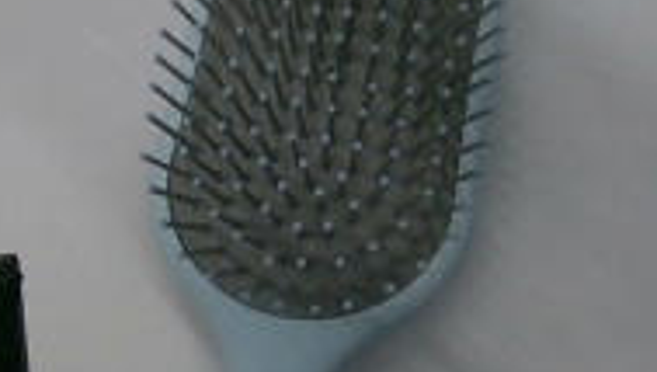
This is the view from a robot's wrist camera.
Need depth of the spot at x=276, y=78 from the camera. [centimetres] A rough figure will do. Spell it out.

sixteen centimetres

If you measured straight from the spot at x=238, y=318 to the hairbrush seen at x=331, y=154 with a ruler, what would you get in centimetres? A rough figure will do. Spell it out.

four centimetres

Camera-to-hairbrush seen at x=331, y=154 range in centimetres? A rough figure will do. Spell it out.

sixteen centimetres

I need to know which of the spot at x=585, y=78 and the spot at x=238, y=318 is farther from the camera.

the spot at x=585, y=78

Guess how far the spot at x=589, y=335 is from the lens. [centimetres] A rough figure will do. Spell it out.

seventeen centimetres

